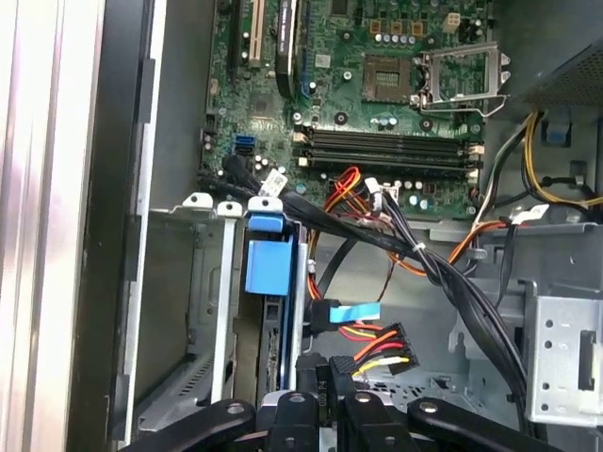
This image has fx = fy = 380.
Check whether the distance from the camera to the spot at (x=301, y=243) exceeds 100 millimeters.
Yes
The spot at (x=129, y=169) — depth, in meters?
0.174
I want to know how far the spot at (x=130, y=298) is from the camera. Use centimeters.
17.6
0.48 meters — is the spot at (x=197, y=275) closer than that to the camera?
Yes
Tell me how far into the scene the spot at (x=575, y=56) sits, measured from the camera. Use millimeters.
227
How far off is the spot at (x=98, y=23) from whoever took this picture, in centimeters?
35.7
